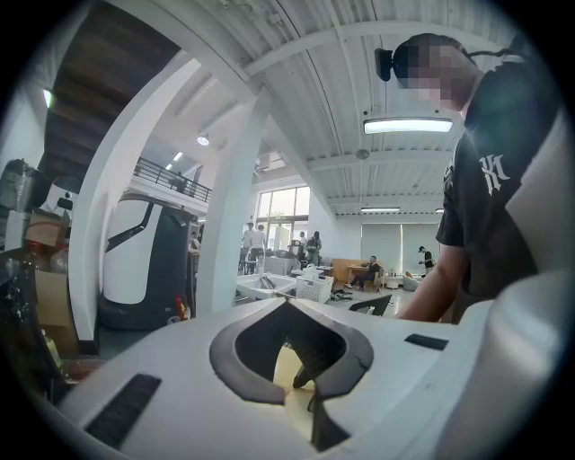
Q1. Roughly how much farther back than the spot at (186, 223) is the spot at (253, 188)?
(A) 622 centimetres
(B) 981 centimetres
A1. A

Q2. Is the spot at (383, 291) nearer the camera than the spot at (257, 117), or is it the reverse?
(A) the spot at (257, 117)
(B) the spot at (383, 291)
A2. A

Q3. How far does the spot at (239, 239) lie from the point of view of this shot?
(A) 64 centimetres
(B) 95 centimetres
A3. B

Q4. Is distance camera to the spot at (215, 123) smaller than 200 centimetres?
(A) No
(B) Yes
A4. A

Q5. Tell me how far into the scene the spot at (349, 292) sits, measured from the camera.
(A) 168 centimetres
(B) 333 centimetres
A5. B

Q6. Estimate the real-world distance between the spot at (239, 239) and the spot at (383, 291).
(A) 223 centimetres
(B) 478 centimetres
A6. B

